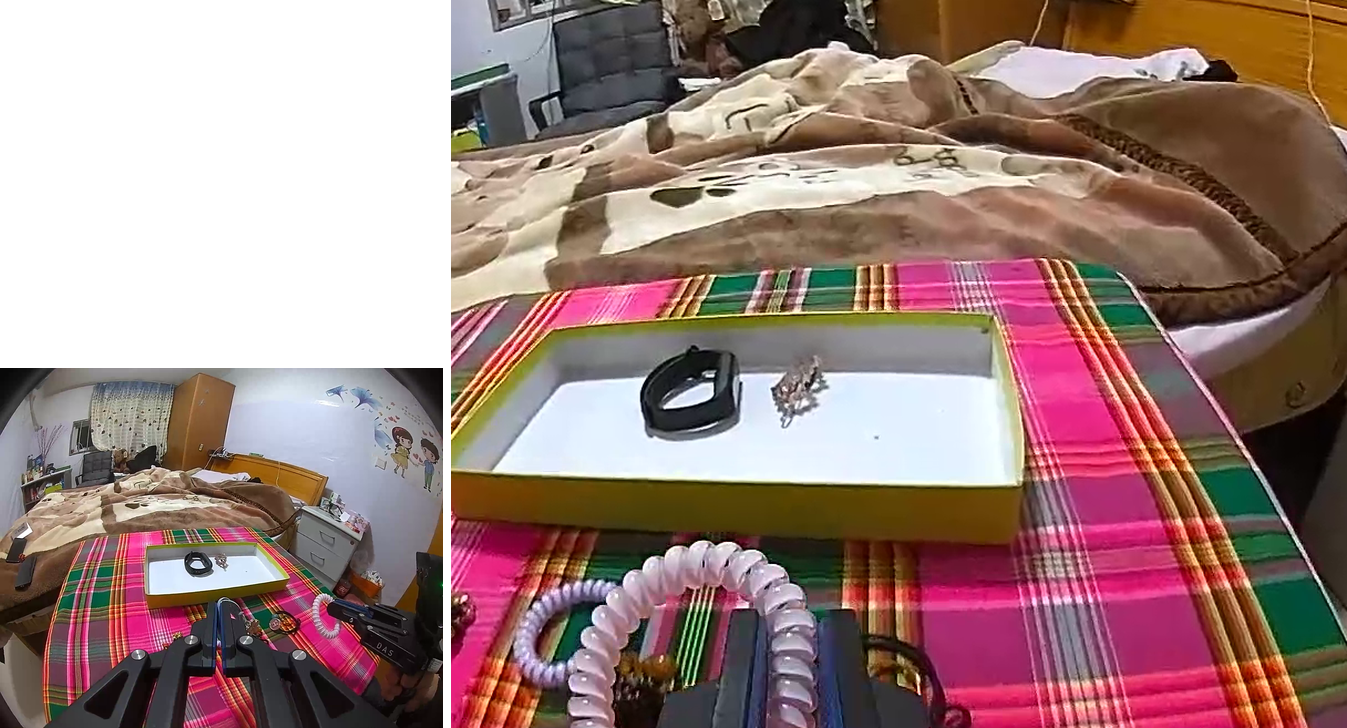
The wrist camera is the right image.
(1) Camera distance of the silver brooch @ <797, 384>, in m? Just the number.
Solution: 0.380
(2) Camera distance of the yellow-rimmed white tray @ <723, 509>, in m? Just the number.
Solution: 0.276
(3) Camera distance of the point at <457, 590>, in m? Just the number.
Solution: 0.249
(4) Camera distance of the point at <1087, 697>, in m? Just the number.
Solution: 0.214
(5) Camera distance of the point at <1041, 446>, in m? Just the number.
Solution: 0.338
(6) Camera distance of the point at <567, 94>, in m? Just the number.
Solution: 2.284
